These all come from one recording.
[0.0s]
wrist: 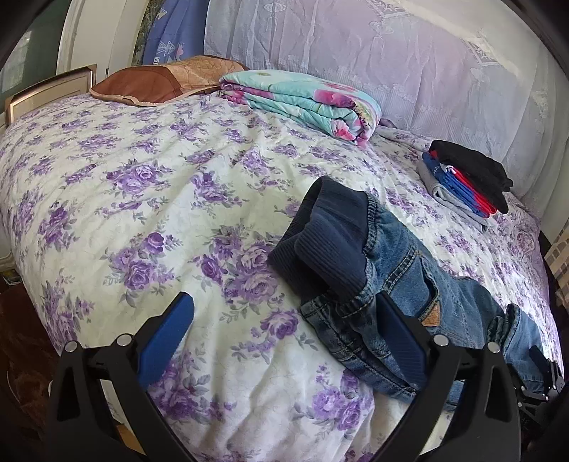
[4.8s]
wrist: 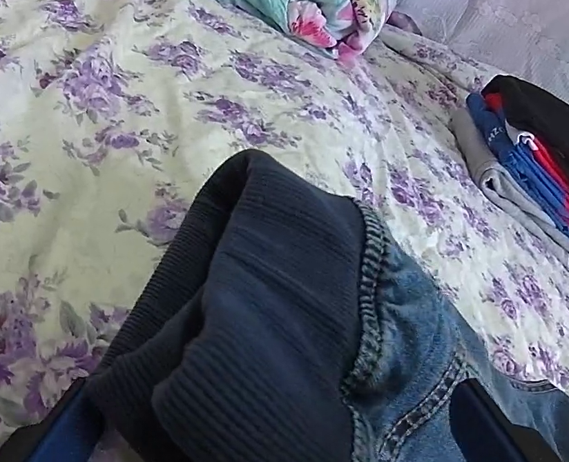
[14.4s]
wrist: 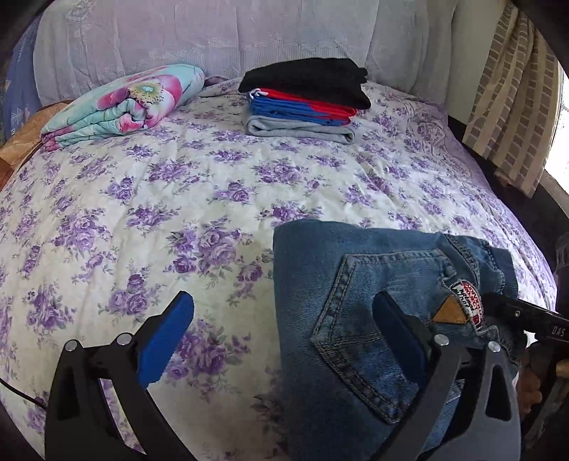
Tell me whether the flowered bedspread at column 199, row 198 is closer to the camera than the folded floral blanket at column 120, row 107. yes
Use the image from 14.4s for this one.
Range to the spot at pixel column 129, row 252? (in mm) 169
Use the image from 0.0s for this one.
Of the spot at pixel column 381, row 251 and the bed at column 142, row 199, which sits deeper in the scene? bed at column 142, row 199
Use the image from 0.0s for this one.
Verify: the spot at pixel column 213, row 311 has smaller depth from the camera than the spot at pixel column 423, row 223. yes
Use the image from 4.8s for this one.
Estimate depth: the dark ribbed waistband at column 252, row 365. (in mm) 72
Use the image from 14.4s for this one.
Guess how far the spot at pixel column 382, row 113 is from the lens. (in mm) 580
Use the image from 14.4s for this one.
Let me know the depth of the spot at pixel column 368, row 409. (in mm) 67
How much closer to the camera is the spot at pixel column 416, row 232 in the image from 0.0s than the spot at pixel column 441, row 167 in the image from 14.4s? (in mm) 199
